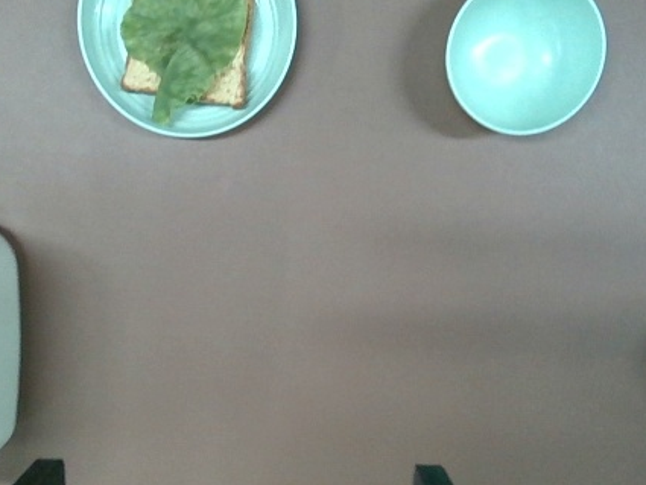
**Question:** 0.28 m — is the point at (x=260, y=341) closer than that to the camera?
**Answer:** no

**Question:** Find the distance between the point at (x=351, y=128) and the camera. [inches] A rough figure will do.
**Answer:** About 23 in from the camera.

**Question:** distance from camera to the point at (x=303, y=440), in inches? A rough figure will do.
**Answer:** Depth: 25 in.

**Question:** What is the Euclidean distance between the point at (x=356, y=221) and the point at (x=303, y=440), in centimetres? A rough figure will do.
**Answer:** It's about 24 cm.

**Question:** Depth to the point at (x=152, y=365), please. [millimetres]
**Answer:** It's roughly 608 mm from the lens.

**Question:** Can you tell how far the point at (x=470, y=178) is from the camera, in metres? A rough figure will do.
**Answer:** That's 0.59 m.

